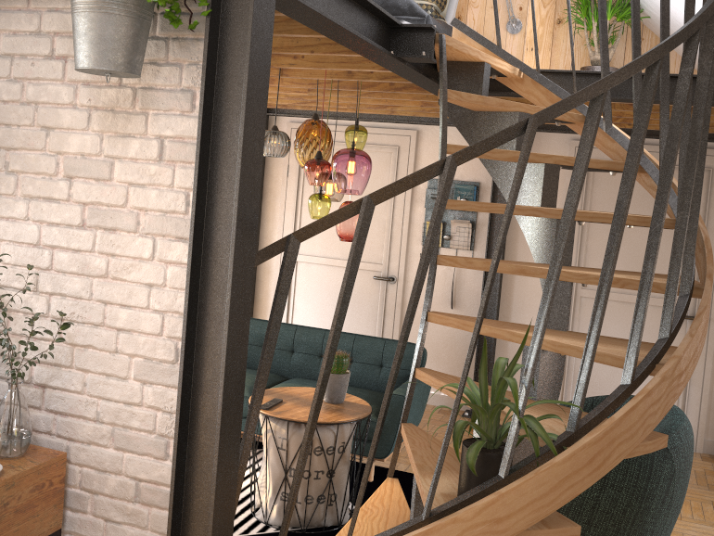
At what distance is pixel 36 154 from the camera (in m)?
2.47

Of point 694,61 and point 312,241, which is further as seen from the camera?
point 312,241

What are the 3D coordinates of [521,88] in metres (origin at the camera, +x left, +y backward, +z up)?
(-0.86, -4.24, 0.93)

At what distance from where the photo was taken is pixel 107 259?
2410mm

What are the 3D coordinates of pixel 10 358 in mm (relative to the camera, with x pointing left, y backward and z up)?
(982, -2334, -256)

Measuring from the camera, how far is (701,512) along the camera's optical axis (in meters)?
5.14

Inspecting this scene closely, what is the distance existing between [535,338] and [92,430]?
1.34 meters

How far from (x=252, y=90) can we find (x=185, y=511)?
46.6 inches

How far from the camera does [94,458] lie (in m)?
2.47

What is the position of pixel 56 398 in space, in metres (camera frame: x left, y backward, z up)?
(0.91, -2.50, -0.39)

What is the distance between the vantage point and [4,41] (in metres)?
2.48

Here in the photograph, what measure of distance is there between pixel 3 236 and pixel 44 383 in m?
0.47

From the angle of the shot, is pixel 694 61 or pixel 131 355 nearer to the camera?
pixel 131 355

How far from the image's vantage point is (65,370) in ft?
8.16

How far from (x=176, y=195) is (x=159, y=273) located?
23 cm

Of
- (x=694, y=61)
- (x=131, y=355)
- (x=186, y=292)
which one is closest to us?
(x=186, y=292)

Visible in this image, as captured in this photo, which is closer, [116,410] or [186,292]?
[186,292]

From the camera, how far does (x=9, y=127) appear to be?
249cm

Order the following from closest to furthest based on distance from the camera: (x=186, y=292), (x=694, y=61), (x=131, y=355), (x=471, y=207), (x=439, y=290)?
(x=186, y=292)
(x=131, y=355)
(x=694, y=61)
(x=471, y=207)
(x=439, y=290)

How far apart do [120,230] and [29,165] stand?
14.9 inches

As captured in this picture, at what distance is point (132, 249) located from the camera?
238 cm

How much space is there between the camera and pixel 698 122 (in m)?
2.75

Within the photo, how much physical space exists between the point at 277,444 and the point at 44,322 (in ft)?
6.56
